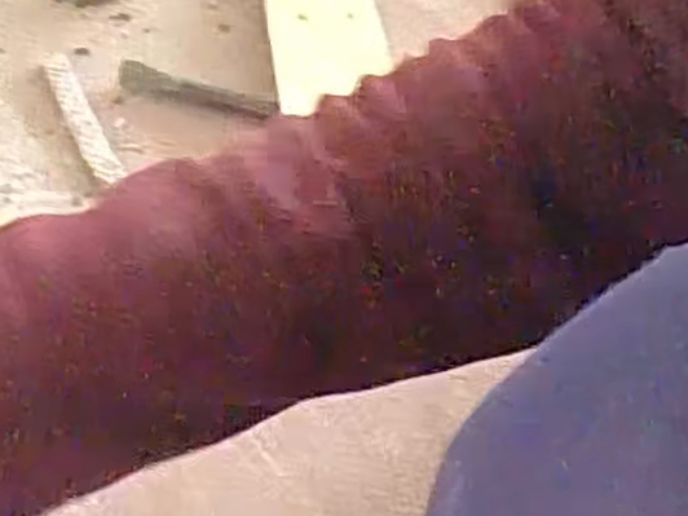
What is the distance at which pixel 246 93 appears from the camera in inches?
26.84

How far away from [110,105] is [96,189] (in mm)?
76

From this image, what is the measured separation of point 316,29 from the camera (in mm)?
743

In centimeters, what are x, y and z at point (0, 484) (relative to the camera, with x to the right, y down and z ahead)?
(-9.4, 6.2, 25.4)

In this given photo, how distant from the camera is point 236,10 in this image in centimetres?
75.2

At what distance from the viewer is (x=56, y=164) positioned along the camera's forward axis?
63.2 centimetres

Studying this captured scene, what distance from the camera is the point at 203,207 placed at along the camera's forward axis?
10.28 inches

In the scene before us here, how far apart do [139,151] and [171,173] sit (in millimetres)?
408

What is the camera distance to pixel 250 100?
0.680 metres

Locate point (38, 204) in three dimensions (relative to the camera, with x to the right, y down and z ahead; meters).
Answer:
(-0.205, -0.035, 0.614)

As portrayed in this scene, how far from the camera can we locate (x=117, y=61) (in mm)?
687

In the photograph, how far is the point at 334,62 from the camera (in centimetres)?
76.1

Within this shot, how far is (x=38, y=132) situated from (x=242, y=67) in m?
0.161

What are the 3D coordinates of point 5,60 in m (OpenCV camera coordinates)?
(-0.253, -0.148, 0.677)

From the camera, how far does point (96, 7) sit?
734mm
